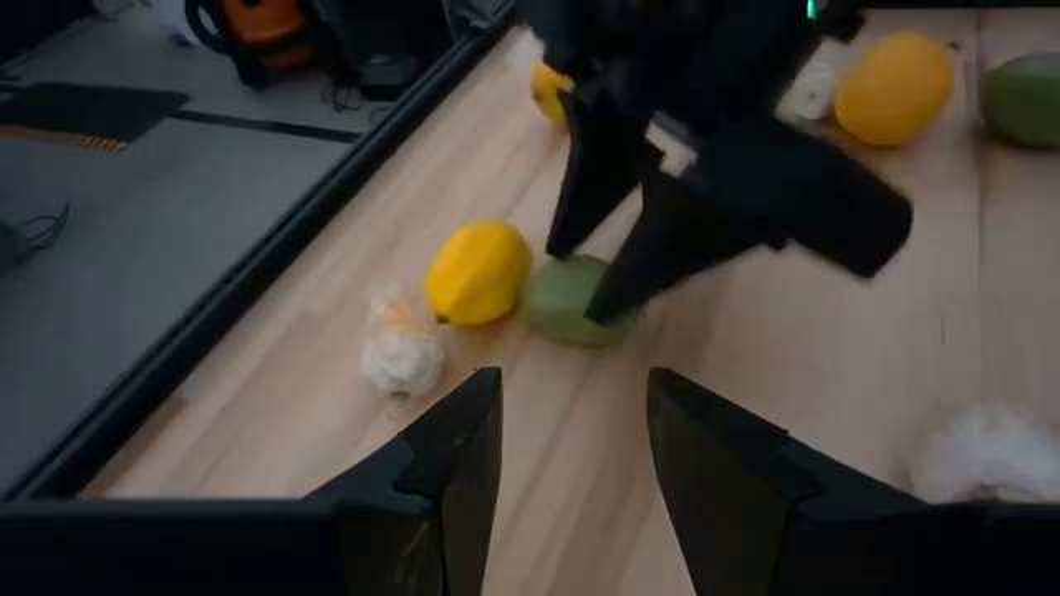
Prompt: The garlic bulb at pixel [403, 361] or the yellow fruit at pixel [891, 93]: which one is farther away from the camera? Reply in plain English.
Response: The yellow fruit lies farther out.

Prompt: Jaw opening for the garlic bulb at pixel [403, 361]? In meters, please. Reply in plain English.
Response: Maybe 0.038 m.

